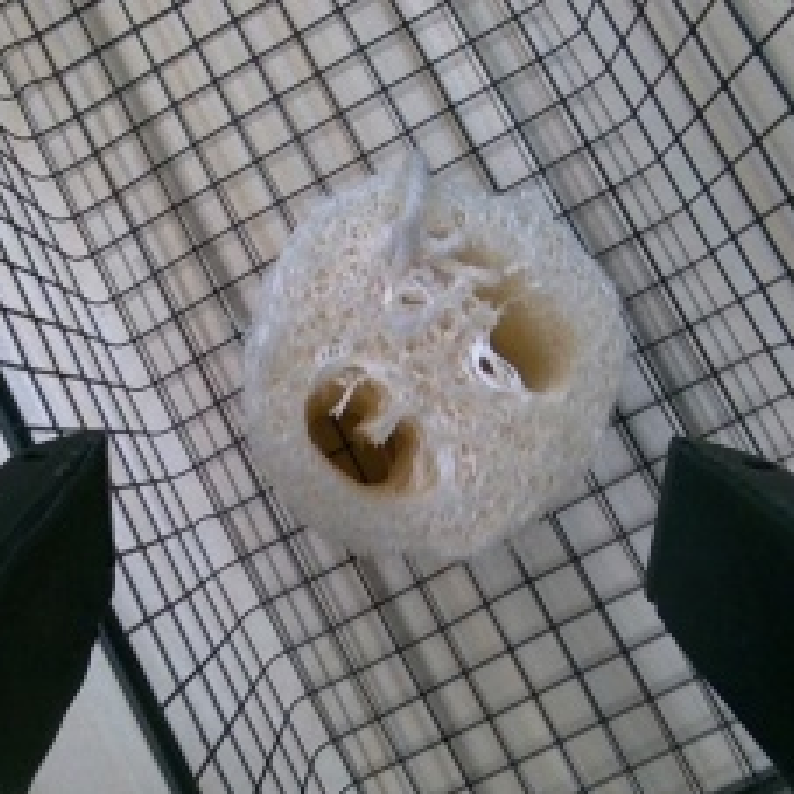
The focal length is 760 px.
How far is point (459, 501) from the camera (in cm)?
12.3
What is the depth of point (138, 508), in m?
0.208
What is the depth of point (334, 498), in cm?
12.2
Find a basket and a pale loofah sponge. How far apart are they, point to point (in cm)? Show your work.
Basket: pixel (113, 141), depth ≈ 21.0 cm
Pale loofah sponge: pixel (438, 337), depth ≈ 11.9 cm
Offset across the image ≈ 9.8 cm
Depth offset = 21.0 - 11.9 = 9.1 cm
Total distance = sqrt(offset across the image^2 + depth offset^2) = sqrt(9.8^2 + 9.1^2) = 13.4 cm
